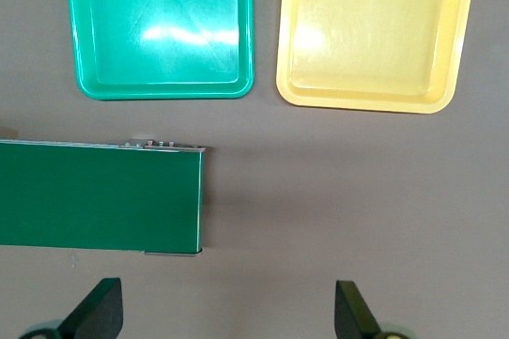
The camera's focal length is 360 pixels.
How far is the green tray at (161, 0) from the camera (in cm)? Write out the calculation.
True size ≈ 25.2 cm
Edge pixels: (70, 15), (252, 15)
Apparent size = 252 - 70 = 182 px
Depth = focal length * true size / apparent size = 360 * 25.2 / 182 = 49.8 cm
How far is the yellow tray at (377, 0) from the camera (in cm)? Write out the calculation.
True size ≈ 26.6 cm
Edge pixels: (281, 11), (466, 23)
Apparent size = sqrt((466 - 281)^2 + (23 - 11)^2) = 185 px
Depth = focal length * true size / apparent size = 360 * 26.6 / 185 = 51.8 cm
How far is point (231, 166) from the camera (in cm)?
57.3
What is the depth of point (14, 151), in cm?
48.8
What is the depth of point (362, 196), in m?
0.590
